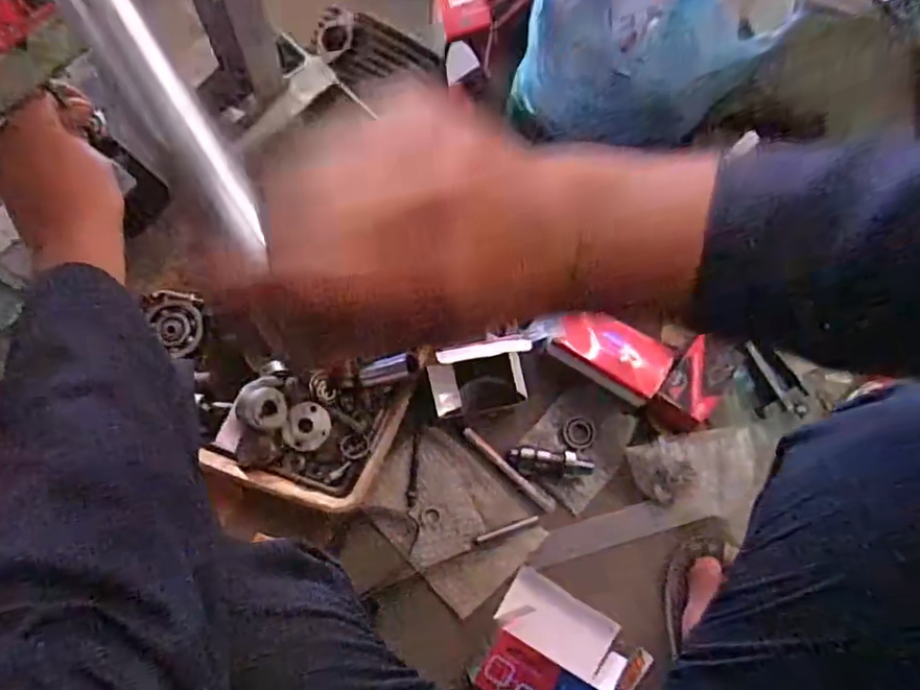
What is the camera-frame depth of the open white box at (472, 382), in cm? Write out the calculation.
Edges: (425, 371), (533, 347)
Actual size parallel to the image plane ≈ 11.7 cm
Size in the image = √((533 - 425)² + (371 - 347)²) = 111 px
Focal length ≈ 620 px
Depth = focal length · actual size / size in the image = 620 · 11.7 / 111 = 65.4 cm
